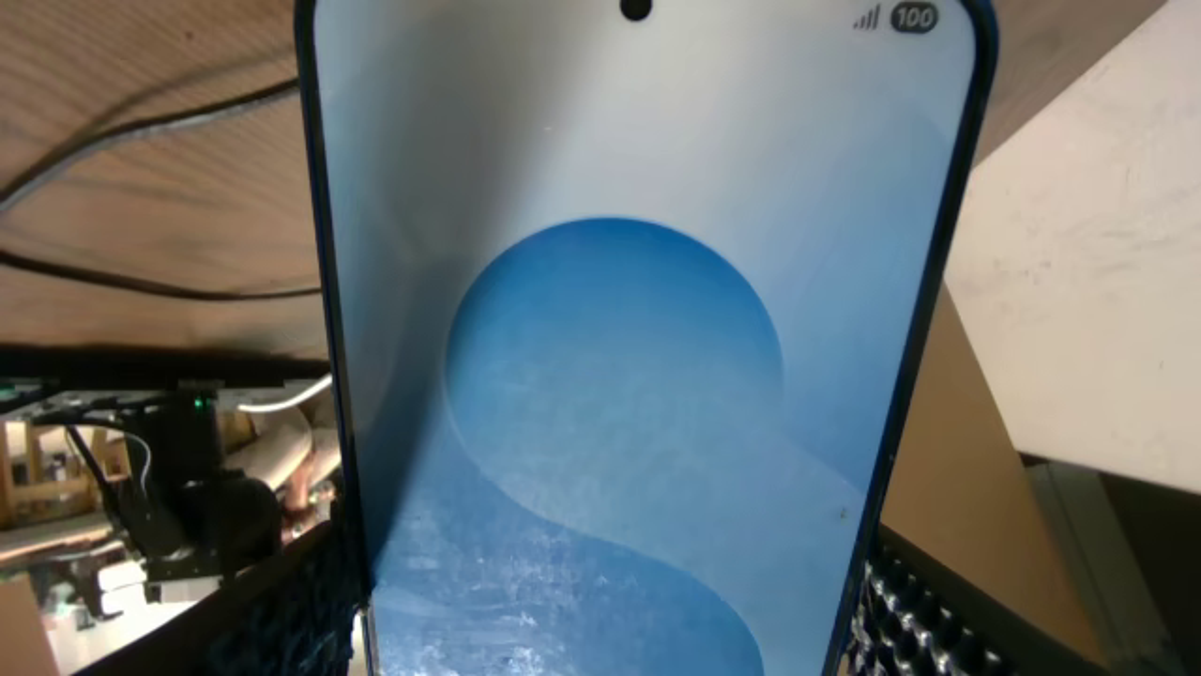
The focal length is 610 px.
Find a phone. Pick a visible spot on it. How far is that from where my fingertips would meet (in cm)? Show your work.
Where the fingertips would meet: pixel (599, 554), depth ≈ 9.5 cm
Phone: pixel (640, 181), depth ≈ 6.9 cm
Forward = object depth - fingertip depth = 6.9 - 9.5 = -2.6 cm
Right of the fingertips ≈ 0.5 cm
Down from the fingertips ≈ -5.2 cm
Total distance = √(forward² + right² + down²) = √((-2.6)² + 0.5² + (-5.2)²) = 5.8 cm
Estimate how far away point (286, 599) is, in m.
0.074
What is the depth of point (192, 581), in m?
0.432
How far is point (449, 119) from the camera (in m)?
0.069
